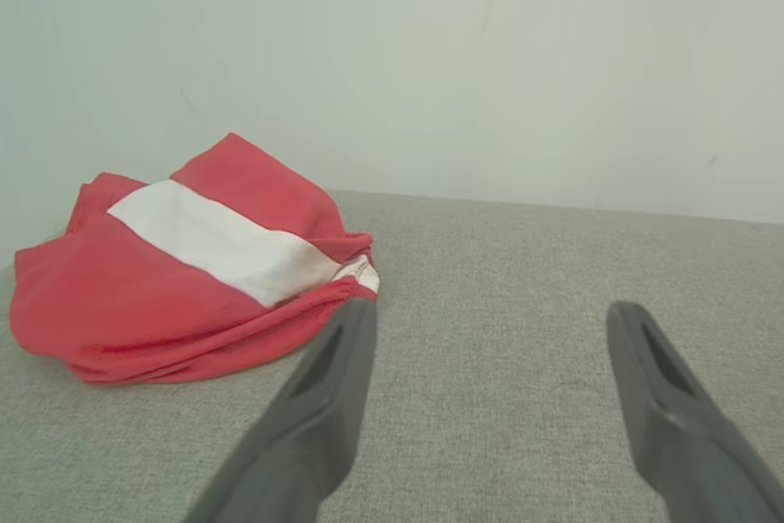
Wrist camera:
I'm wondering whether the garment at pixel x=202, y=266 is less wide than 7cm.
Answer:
No.
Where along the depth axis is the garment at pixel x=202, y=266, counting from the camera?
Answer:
Approximately 28.5cm.
